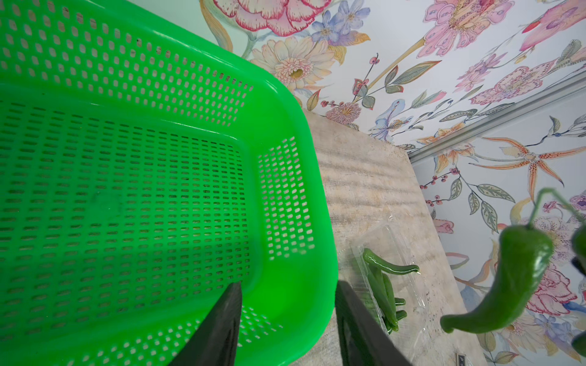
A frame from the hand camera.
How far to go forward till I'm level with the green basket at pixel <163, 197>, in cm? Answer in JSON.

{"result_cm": 12.1}

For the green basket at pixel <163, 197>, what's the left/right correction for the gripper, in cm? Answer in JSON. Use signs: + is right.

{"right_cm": -13.2}

